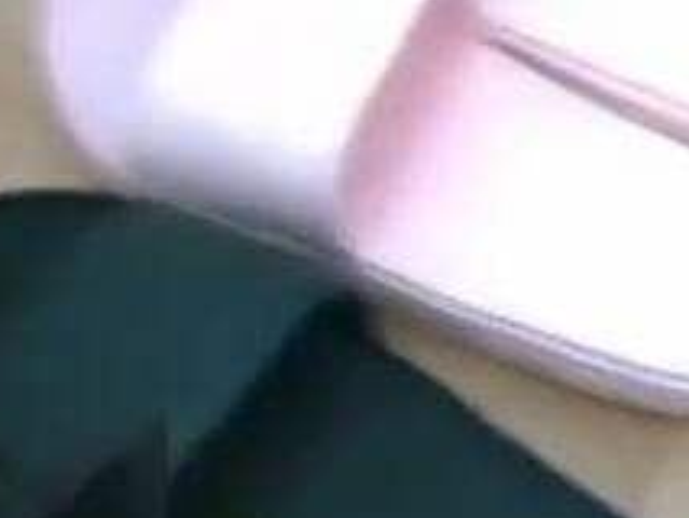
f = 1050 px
estimated depth of pixel (363, 69)	278 millimetres
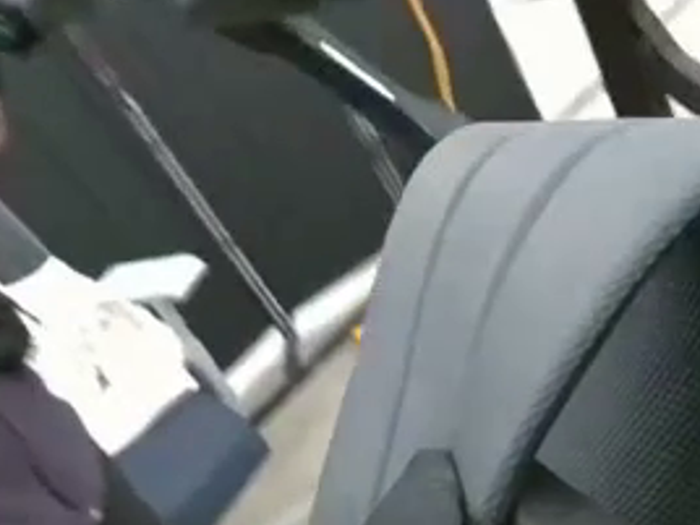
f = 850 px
estimated depth of pixel (163, 79)	2491 millimetres
